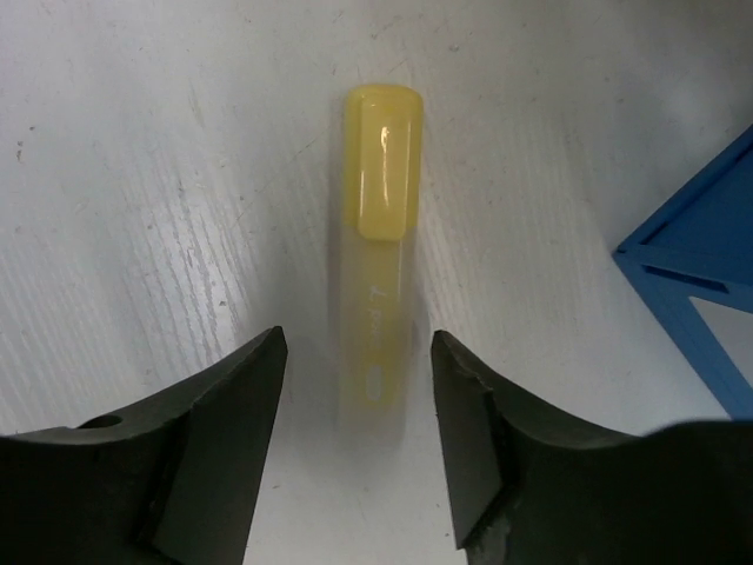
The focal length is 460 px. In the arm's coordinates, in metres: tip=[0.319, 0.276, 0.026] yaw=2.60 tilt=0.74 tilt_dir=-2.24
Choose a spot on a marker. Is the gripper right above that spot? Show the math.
Marker: at (380, 236)
Where the gripper would land: (355, 335)
Error right in the picture ≈ 0.006 m
Error up in the picture ≈ 0.034 m
Picture right, in the arm's axes = (cos(yaw), sin(yaw)) = (cos(2.60), sin(2.60)) = (-0.857, 0.516)
Picture up, in the arm's axes = (-sin(yaw), cos(yaw)) = (-0.516, -0.857)
Move = error right * picture right + error up * picture up = 0.006 * (-0.857, 0.516) + 0.034 * (-0.516, -0.857) = (-0.023, -0.026) m
Goal = tip + move = (0.319, 0.276) + (-0.023, -0.026) = (0.296, 0.250) m
Length of the move = sqrt((-0.023)^2 + (-0.026)^2) = 0.035 m
Lined up (within 0.02 m)? 0.035 >= 0.02, so no
